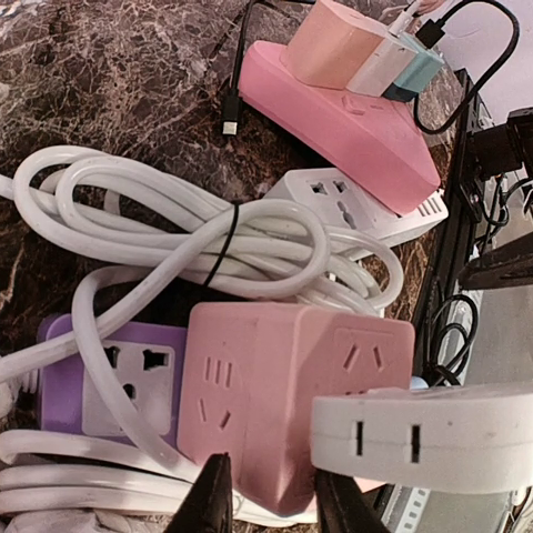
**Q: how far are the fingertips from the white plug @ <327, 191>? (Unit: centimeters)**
roughly 14.3 cm

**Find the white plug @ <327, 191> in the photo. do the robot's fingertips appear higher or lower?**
lower

